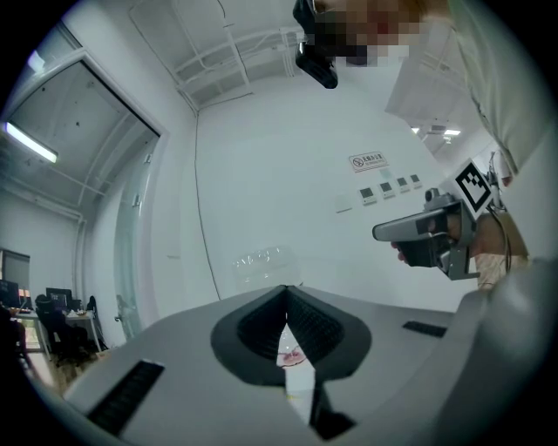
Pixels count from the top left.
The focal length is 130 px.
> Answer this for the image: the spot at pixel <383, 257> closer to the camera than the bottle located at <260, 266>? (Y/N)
N
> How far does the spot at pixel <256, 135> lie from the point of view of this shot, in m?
0.861 metres
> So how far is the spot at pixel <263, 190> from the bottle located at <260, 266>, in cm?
46.8 centimetres
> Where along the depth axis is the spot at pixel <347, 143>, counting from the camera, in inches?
29.0 inches
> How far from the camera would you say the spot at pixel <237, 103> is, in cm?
105.8 centimetres
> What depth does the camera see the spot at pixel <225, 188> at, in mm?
774 millimetres
